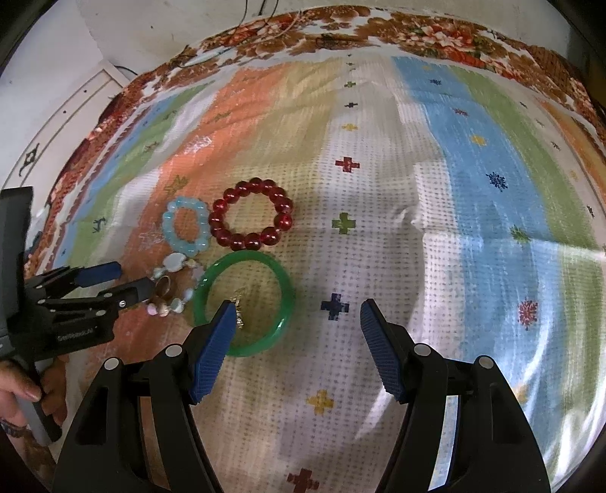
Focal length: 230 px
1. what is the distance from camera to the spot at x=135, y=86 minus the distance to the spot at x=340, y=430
My estimate is 47.6 cm.
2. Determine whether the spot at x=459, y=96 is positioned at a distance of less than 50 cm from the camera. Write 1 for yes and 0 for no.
1
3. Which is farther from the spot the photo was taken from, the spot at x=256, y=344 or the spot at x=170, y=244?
The spot at x=170, y=244 is more distant.
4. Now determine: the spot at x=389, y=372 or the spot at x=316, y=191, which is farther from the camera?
The spot at x=316, y=191 lies farther out.
